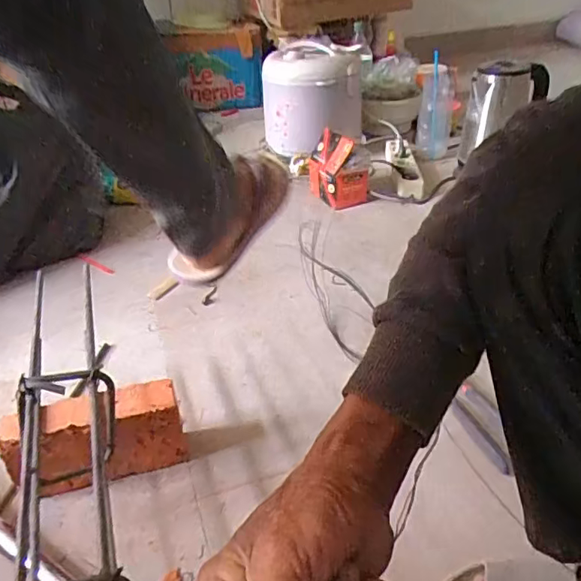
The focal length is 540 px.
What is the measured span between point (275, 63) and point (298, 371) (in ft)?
2.641

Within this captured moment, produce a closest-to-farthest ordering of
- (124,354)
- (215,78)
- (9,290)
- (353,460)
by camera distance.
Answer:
1. (353,460)
2. (124,354)
3. (9,290)
4. (215,78)

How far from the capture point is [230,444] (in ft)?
2.216

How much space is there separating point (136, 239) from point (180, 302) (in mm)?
235

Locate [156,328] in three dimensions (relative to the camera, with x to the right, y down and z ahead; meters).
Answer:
(-0.215, 0.061, 0.862)

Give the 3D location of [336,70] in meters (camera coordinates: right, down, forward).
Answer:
(0.109, -0.518, 1.269)

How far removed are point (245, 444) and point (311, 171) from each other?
72.9 cm

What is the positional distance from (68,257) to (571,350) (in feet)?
3.105

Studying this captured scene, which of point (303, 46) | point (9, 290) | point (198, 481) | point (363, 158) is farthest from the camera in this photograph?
point (303, 46)

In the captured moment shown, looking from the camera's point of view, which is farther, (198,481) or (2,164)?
(2,164)

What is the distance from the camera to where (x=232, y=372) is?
2.562 ft

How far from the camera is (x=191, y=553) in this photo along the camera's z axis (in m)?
0.558

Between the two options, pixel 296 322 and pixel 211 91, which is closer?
pixel 296 322

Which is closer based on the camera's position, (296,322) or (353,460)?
(353,460)

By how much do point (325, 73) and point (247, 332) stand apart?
72.7cm

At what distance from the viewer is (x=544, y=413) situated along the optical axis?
312mm

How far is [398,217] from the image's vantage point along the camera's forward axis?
1152 mm

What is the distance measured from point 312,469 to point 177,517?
379mm

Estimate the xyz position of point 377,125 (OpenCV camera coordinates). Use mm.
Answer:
(235, -443, 1445)

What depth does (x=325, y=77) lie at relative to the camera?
4.157 feet

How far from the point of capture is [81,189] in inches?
39.42

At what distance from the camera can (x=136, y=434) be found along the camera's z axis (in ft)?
1.958

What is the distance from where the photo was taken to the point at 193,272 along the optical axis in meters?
0.650
